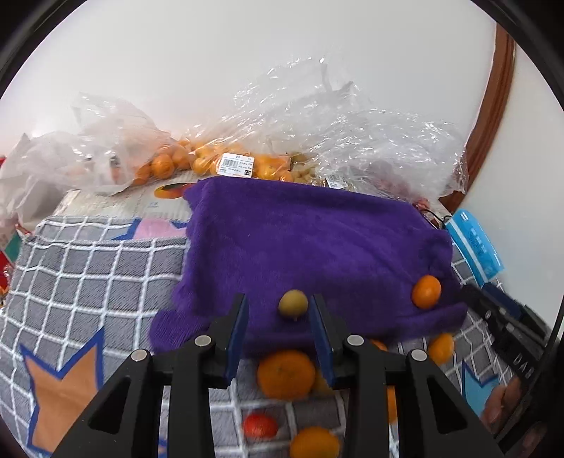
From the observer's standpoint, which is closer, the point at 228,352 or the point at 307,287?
the point at 228,352

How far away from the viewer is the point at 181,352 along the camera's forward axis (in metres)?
0.067

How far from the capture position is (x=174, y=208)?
0.257 metres

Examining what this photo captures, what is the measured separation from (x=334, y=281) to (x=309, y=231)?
7.4cm

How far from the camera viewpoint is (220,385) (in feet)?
0.213

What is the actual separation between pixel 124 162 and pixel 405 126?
1.205ft

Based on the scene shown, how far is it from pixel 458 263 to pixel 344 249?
24.5 cm

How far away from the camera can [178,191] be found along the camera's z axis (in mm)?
282

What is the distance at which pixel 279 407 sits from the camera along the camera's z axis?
0.132m

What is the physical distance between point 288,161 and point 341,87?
194 mm

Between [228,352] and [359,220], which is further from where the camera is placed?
[359,220]

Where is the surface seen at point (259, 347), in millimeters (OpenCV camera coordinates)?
(-13, 70, 137)

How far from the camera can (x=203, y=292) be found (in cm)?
16.3

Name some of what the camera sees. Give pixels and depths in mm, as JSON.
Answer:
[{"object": "purple towel", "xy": [317, 254], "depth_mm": 246}, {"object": "olive-green fruit", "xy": [293, 303], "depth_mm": 175}]

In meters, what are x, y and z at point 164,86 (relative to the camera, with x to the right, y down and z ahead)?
(-0.200, -0.279, 0.266)

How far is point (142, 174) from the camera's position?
10.67 inches

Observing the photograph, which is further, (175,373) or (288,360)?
(288,360)

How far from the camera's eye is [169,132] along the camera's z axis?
303mm
